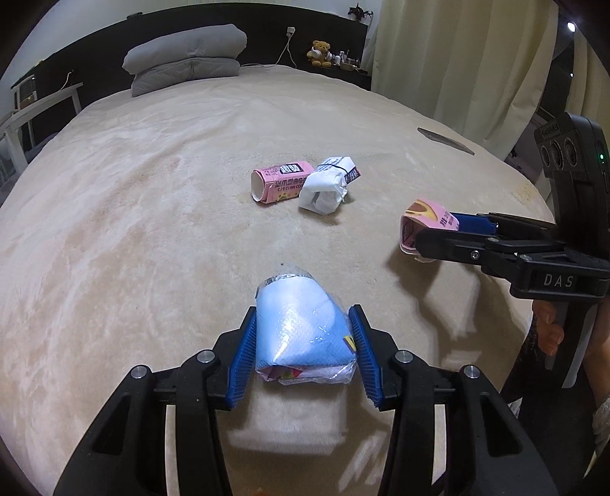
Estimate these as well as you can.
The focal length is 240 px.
Depth estimate for point (268, 414), please. Answer in millimeters.
Roughly 104 millimetres

Depth of point (367, 227) from the viewer in millimeters?
Roughly 204 millimetres

What depth does the camera see point (216, 95) at in millimeters?
Roughly 521 millimetres

How far away does point (145, 179) sit from the point where this was shot in millimeters?
Roughly 217 millimetres

How far away does point (365, 169) sit from the point where this was shot in millimeters?
Roughly 281 millimetres

How far is point (268, 414) away from point (367, 227) in millimeters?
Roughly 166 millimetres

Distance from camera to point (486, 359): does it exceed 90 millimetres? True or false?
True

